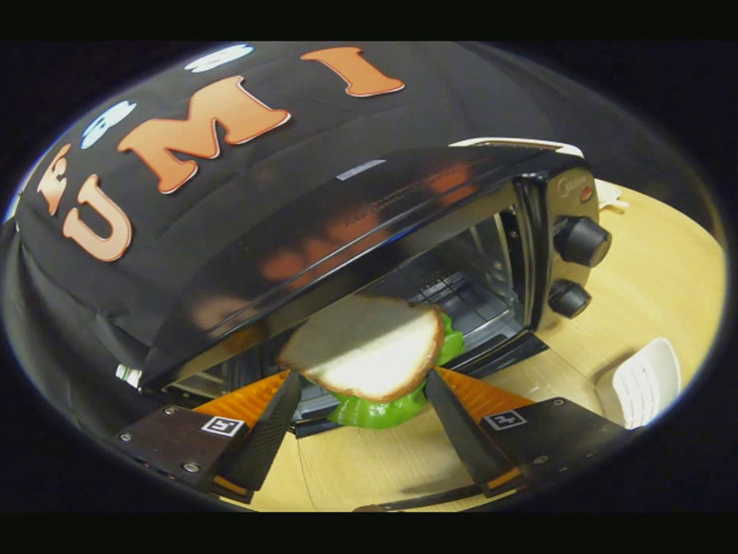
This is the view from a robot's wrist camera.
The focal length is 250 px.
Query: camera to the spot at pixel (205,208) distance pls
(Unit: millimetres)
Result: Somewhere near 457mm.
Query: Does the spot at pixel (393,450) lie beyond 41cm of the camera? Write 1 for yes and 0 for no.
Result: 0
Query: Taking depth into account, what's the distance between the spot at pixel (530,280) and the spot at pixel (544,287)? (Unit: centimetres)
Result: Roughly 1.3cm in a straight line.
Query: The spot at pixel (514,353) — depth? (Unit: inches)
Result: Estimated at 7.7in.
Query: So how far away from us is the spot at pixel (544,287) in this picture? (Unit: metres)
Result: It's about 0.145m away.
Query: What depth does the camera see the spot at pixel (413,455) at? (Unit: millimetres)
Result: 172mm.
